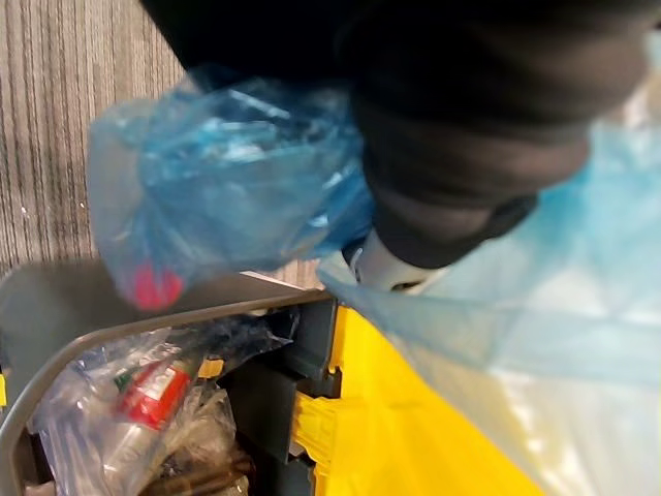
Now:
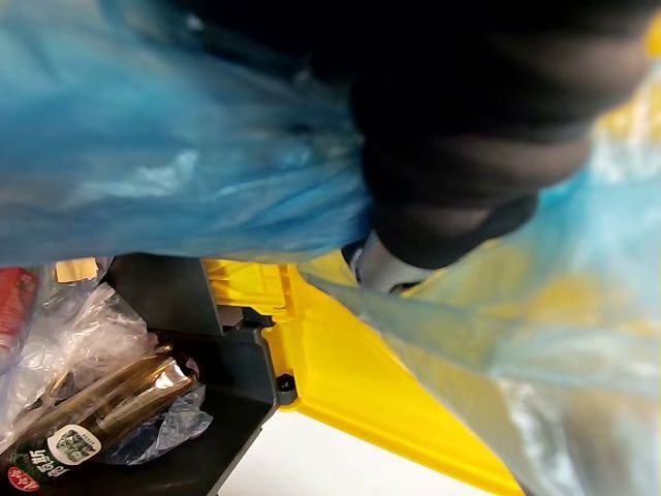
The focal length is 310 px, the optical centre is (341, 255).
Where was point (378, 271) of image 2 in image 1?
on the gripper
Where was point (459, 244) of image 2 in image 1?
on the gripper
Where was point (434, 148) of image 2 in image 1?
on the gripper
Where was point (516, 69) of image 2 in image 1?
on the gripper
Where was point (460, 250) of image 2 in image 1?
on the gripper
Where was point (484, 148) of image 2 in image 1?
on the gripper
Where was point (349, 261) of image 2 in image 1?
on the gripper
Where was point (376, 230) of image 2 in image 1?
on the gripper
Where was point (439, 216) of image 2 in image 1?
on the gripper
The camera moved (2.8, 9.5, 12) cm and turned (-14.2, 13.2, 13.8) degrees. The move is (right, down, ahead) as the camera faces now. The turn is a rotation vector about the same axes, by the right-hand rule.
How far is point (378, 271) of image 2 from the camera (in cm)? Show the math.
Same point in image 1: it moves with the camera, so can't triangulate
Estimated depth ≈ 10.5 cm
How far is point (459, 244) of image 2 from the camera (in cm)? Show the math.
Same point in image 1: it moves with the camera, so can't triangulate
Estimated depth ≈ 8.0 cm
